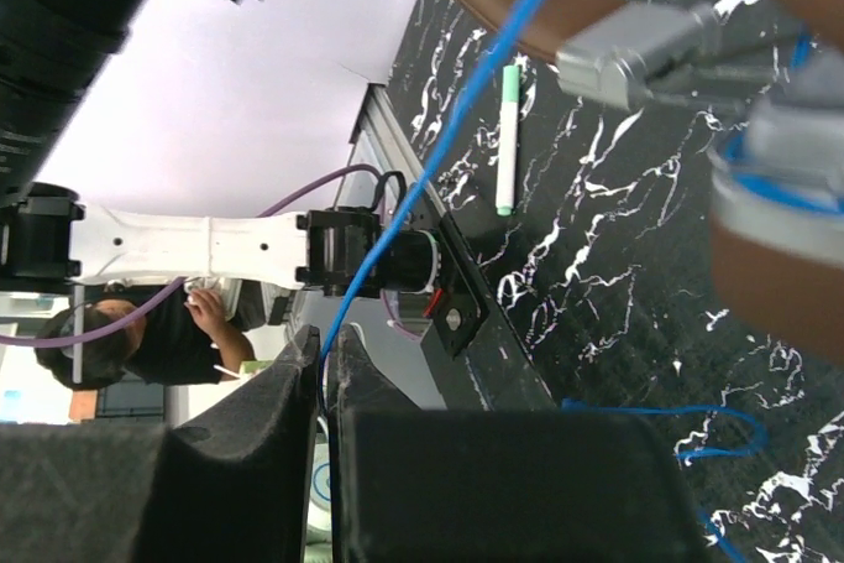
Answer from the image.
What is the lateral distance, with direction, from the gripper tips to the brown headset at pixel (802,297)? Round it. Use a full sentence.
In the left-right direction, the brown headset at pixel (802,297) is displaced from the claw by 9 centimetres to the right.
